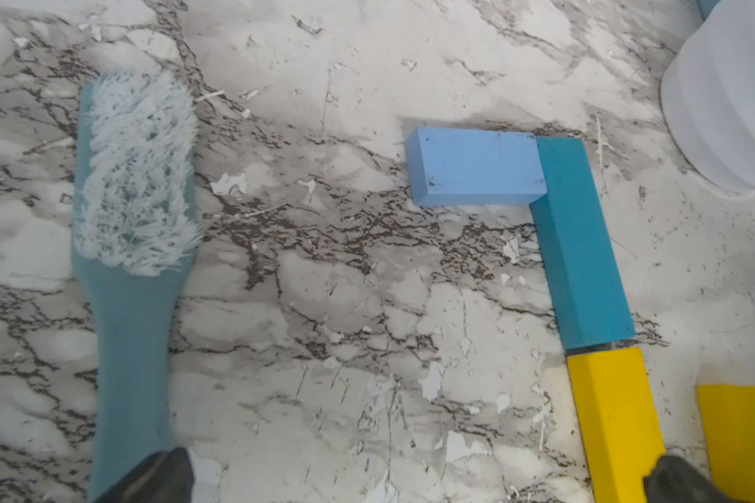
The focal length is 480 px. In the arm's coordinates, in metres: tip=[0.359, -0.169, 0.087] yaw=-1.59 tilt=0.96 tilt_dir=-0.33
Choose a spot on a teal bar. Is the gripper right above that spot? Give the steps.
Teal bar: at (583, 279)
Going straight down, the gripper lands at: (317, 457)
Gap right in the image ≈ 0.106 m
Gap up in the image ≈ 0.063 m
Image right, in the arm's axes = (cos(yaw), sin(yaw)) = (cos(-1.59), sin(-1.59)) = (-0.019, -1.000)
Image up, in the arm's axes = (-sin(yaw), cos(yaw)) = (1.000, -0.019)
Move = gap right · image right + gap up · image up = 0.106 · (-0.019, -1.000) + 0.063 · (1.000, -0.019) = (0.061, -0.107) m
New position = tip + move = (0.359, -0.169) + (0.061, -0.107) = (0.420, -0.276) m
Distance to move = √(0.061² + (-0.107)²) = 0.123 m
Lined up (within 0.02 m)? 0.123 ≥ 0.02, so no
